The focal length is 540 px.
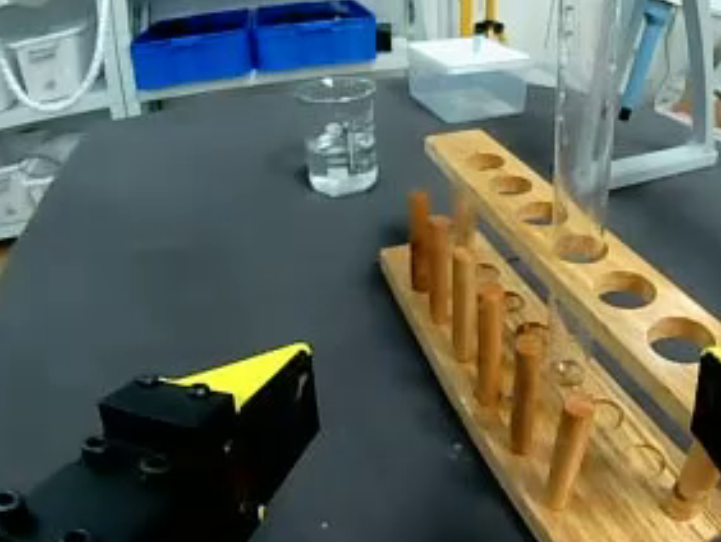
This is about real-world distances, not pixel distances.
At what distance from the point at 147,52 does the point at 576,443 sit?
178.9cm

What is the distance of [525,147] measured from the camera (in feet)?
1.60

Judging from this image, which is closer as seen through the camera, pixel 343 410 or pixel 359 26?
pixel 343 410

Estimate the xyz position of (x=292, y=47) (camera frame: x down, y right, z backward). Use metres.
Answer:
(-0.709, -0.248, -1.653)

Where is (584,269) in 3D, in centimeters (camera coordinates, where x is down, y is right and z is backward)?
(0.1, 8.0, -18.3)

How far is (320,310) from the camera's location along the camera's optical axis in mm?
321

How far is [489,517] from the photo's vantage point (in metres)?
0.20

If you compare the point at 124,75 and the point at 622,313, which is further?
the point at 124,75

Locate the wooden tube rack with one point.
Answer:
(553, 338)

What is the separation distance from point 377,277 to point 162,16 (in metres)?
2.19

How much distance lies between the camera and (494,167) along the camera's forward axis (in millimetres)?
270

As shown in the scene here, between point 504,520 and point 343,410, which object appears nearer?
point 504,520

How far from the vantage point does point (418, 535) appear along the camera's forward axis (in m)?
0.20

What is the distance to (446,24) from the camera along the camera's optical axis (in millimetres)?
1758

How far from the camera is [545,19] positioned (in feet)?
7.68

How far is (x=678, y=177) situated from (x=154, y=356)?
0.43 m

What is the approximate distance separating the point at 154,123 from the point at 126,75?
123.5cm

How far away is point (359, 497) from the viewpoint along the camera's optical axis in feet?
0.70
